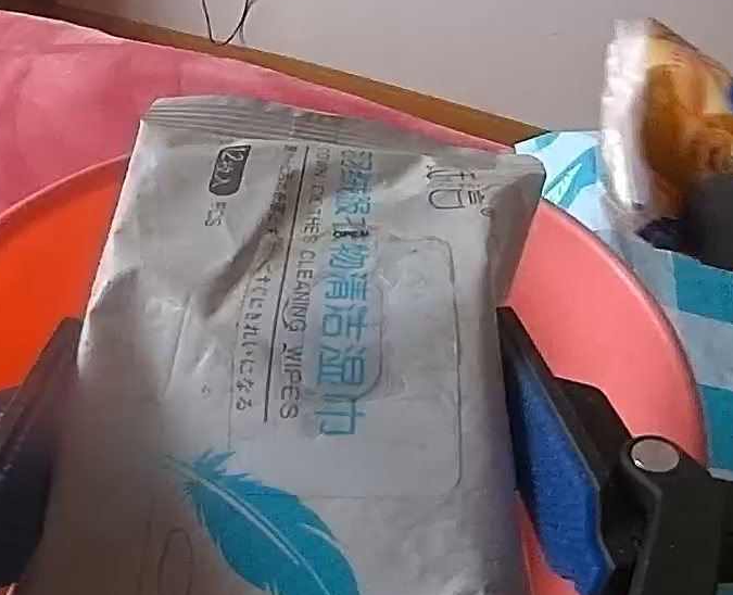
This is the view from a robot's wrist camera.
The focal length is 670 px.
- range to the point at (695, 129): 12 centimetres.
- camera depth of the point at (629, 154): 12 centimetres.
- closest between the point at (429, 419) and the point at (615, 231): The point at (429, 419).
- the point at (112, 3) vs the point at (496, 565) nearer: The point at (496, 565).
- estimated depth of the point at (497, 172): 13 centimetres.
